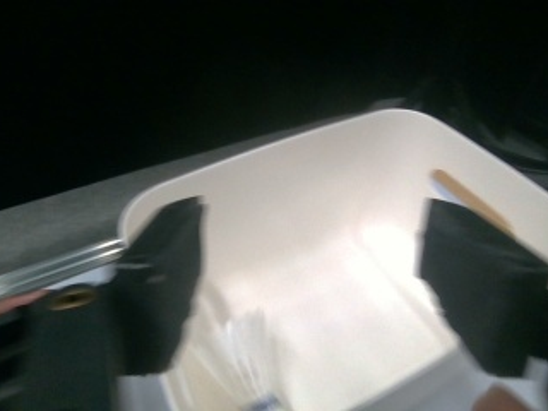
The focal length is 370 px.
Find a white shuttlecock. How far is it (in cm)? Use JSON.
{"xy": [233, 353], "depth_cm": 32.1}
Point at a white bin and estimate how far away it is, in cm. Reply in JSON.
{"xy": [314, 199], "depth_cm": 34.9}
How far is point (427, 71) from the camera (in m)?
1.460
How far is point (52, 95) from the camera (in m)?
1.056
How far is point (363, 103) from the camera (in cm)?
151.2
